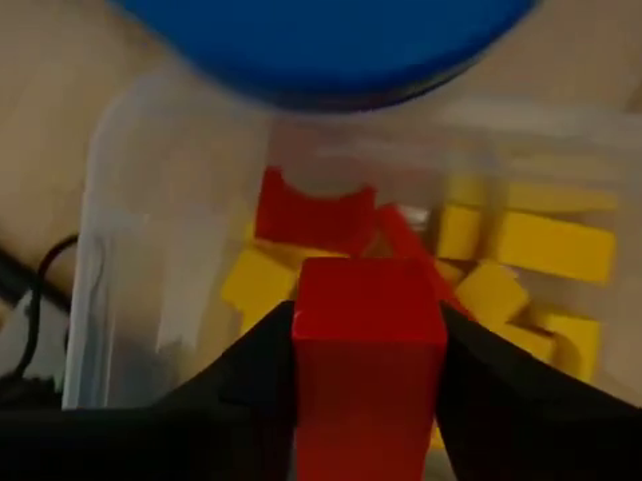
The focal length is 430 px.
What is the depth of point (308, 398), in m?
0.085
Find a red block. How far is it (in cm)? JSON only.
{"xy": [367, 329], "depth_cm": 8.1}
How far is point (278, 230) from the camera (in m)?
0.252
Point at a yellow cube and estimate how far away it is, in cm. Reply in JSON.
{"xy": [459, 218], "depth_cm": 24.9}
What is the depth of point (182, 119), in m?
0.265
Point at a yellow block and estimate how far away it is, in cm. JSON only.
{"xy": [566, 249], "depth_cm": 23.4}
